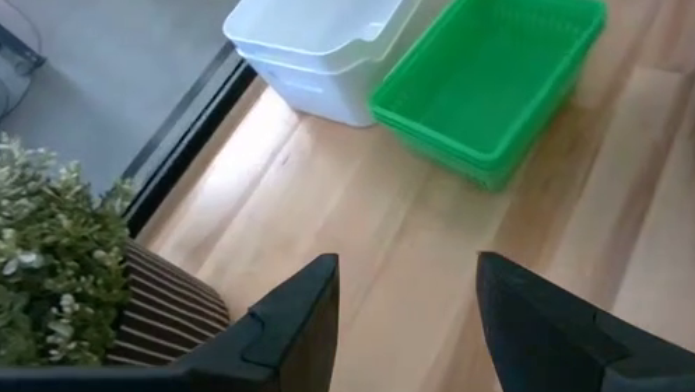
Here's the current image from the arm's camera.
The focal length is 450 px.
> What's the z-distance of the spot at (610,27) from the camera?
About 39.1 cm
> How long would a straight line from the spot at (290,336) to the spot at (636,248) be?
About 30.9 cm
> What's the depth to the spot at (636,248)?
About 29.6 cm
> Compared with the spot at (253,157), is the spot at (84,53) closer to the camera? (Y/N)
N
